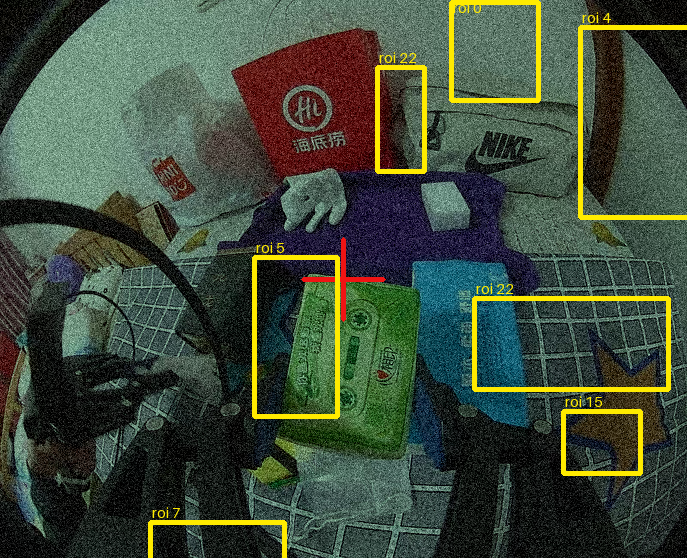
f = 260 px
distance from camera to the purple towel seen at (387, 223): 13.8 inches
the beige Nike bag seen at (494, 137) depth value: 11.8 inches
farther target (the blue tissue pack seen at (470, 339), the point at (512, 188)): The point at (512, 188)
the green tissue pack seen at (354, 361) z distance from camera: 4.0 inches
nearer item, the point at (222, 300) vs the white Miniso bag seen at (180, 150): The point at (222, 300)
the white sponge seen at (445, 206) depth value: 12.0 inches
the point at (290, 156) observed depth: 16.9 inches
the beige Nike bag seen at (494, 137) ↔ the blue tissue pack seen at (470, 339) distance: 12.7 inches
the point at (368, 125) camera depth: 13.9 inches
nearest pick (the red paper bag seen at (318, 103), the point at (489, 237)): The point at (489, 237)
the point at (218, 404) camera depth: 8.1 inches
